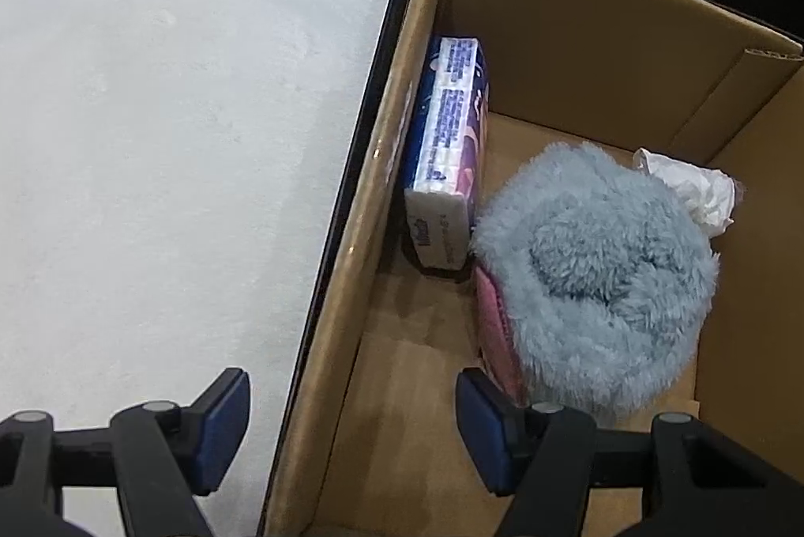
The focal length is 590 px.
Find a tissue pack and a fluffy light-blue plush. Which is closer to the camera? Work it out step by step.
Tissue pack: at (451, 107), depth ≈ 18.6 cm
Fluffy light-blue plush: at (600, 267), depth ≈ 16.0 cm
Comparison: 16.0 < 18.6
Closer: fluffy light-blue plush
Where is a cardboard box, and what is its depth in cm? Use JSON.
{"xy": [697, 82], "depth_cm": 19.7}
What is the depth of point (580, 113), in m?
0.235
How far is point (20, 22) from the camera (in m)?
0.283
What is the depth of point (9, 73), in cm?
26.7
